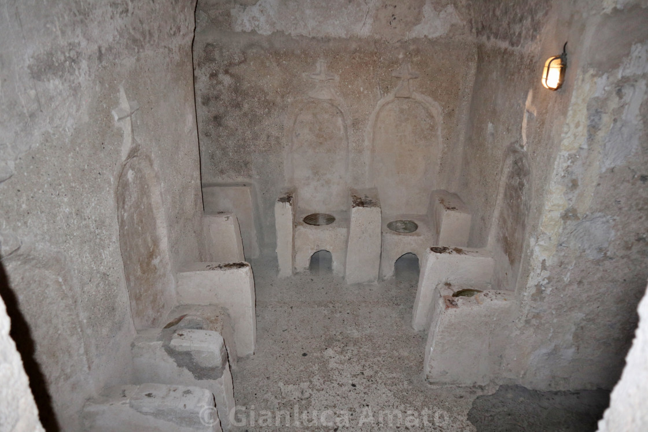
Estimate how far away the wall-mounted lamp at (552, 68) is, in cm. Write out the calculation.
Edges: (565, 41), (555, 90)
True size ≈ 36.7 cm
Size in the image = sqrt((565 - 555)^2 + (90 - 41)^2) = 50 px
Focal length ≈ 390 px
Depth = focal length * true size / size in the image = 390 * 36.7 / 50 = 286.3 cm
